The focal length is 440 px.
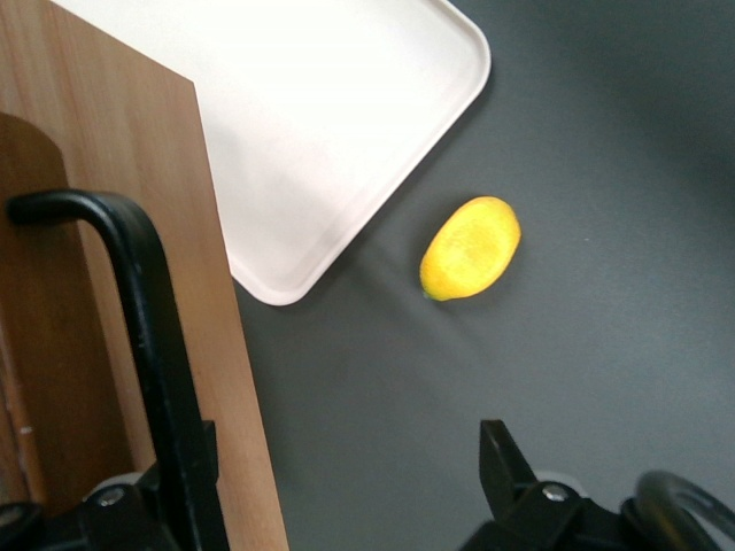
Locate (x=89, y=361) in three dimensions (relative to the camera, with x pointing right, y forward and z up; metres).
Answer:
(-0.085, 0.131, -0.025)

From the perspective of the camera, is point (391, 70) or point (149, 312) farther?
point (391, 70)

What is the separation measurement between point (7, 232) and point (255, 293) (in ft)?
0.879

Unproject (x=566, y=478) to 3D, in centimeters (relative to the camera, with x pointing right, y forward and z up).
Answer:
(15.8, 35.7, -16.5)

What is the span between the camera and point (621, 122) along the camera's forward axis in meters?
0.318

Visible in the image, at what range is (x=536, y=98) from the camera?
32.6 cm

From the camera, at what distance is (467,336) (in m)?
0.358

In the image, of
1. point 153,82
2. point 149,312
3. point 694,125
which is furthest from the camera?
point 694,125

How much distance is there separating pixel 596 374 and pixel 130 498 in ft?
1.109

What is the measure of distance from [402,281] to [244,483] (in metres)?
0.209

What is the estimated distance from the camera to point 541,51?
1.054 ft

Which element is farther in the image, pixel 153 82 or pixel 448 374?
pixel 448 374

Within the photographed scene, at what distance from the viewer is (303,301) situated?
0.379 metres

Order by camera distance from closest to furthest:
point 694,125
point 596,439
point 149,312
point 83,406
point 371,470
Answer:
point 149,312 < point 83,406 < point 694,125 < point 596,439 < point 371,470

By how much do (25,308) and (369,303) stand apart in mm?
269

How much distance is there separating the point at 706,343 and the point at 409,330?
0.222 metres

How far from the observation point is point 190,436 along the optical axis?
0.366 ft

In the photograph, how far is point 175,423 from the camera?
106mm

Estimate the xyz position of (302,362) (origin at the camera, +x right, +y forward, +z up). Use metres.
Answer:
(-0.061, 0.387, -0.075)

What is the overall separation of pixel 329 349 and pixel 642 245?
0.259 m

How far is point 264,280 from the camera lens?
381 mm

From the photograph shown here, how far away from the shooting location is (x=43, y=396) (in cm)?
11.6
